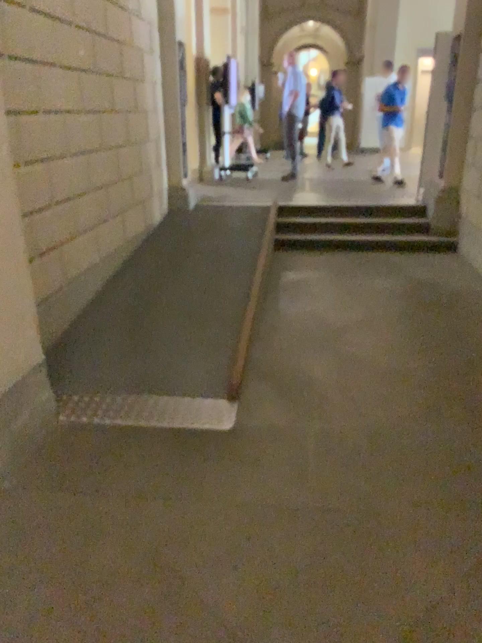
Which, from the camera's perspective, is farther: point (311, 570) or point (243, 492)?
point (243, 492)

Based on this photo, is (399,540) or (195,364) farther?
(195,364)

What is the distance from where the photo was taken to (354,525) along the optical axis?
78.9 inches

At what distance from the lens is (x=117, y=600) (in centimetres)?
168

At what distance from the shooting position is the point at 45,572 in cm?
180

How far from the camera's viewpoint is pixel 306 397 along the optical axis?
9.53 feet

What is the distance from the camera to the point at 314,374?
3148 mm

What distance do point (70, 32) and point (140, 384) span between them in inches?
96.0

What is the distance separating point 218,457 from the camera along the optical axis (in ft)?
7.89

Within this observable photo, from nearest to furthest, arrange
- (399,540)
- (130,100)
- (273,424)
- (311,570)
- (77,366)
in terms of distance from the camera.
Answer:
1. (311,570)
2. (399,540)
3. (273,424)
4. (77,366)
5. (130,100)

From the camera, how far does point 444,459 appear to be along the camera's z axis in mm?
2383

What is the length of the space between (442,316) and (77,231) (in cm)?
281

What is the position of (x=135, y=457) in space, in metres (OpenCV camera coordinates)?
(-0.48, 0.65, 2.41)

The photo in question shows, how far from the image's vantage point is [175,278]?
4352mm

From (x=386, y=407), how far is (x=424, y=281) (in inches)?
93.7

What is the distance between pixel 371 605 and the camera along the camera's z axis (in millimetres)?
1671

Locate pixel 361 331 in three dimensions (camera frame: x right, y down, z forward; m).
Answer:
(0.87, 0.12, 3.75)

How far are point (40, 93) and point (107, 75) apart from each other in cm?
144

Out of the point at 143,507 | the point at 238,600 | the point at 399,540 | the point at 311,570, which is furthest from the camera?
the point at 143,507

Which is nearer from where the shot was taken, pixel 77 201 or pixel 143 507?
pixel 143 507

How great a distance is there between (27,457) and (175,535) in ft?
2.82

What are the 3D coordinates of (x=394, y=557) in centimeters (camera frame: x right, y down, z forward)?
(55, 86, 186)

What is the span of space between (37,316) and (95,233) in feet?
3.38
